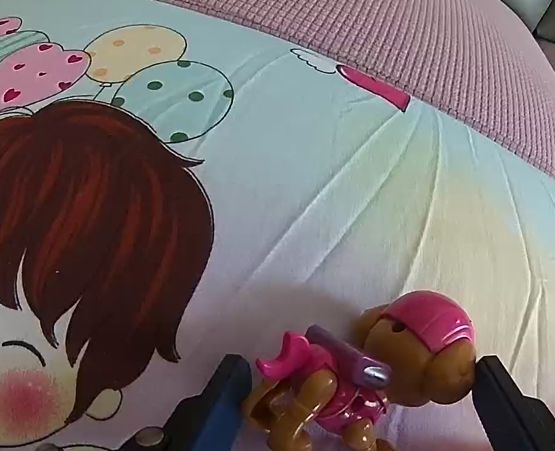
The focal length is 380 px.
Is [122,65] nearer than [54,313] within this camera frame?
No

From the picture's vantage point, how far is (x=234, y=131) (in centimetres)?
17.0

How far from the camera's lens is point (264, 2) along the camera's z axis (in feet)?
0.86

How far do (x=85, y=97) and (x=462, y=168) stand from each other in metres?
0.21

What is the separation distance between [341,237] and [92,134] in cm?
11.8

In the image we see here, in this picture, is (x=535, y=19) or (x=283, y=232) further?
(x=535, y=19)

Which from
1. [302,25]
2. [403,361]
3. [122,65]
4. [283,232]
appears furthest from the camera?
[302,25]

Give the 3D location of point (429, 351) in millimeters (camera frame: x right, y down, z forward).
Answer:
(40, 34, 92)

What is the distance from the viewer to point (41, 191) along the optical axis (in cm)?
13.2

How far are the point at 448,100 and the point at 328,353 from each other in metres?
0.24

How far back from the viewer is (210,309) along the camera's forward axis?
127mm

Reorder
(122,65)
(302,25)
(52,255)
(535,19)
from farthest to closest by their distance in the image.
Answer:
(535,19), (302,25), (122,65), (52,255)

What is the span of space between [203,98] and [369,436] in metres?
0.16

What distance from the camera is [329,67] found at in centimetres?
22.3

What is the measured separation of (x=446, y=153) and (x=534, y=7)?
0.70m

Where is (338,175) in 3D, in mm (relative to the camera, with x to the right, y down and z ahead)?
(27, -23, 171)

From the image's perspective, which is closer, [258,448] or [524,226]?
[258,448]

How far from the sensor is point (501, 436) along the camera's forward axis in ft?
0.23

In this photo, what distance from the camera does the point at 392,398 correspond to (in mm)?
99

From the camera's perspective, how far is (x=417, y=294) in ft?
0.35

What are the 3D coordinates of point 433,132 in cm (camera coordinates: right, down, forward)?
(9.2, -5.9, 21.4)

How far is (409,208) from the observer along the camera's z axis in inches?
6.76

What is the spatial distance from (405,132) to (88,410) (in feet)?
0.66
